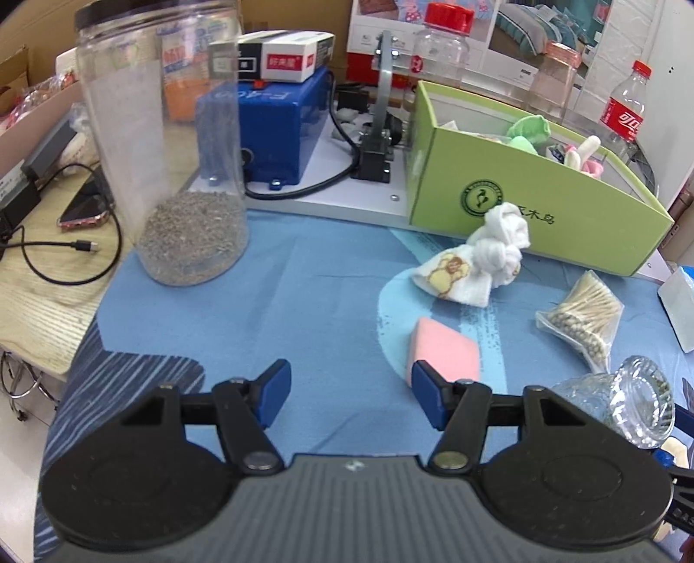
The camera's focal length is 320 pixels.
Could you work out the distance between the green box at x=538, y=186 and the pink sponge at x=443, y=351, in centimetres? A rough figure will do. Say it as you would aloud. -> fifteen centimetres
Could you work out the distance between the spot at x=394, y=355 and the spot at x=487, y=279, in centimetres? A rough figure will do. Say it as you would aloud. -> nine centimetres
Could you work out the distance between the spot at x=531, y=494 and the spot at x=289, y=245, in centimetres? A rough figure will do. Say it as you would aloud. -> twenty-three centimetres
